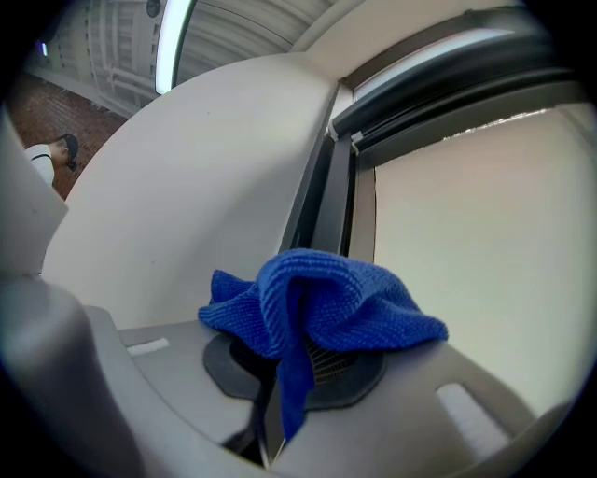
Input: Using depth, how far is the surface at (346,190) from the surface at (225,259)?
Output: That's roughly 15.7 cm.
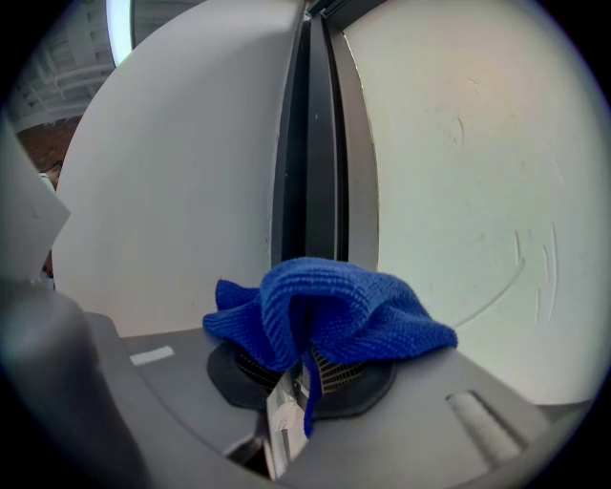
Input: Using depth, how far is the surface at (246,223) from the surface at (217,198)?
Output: That's roughly 4.5 cm.
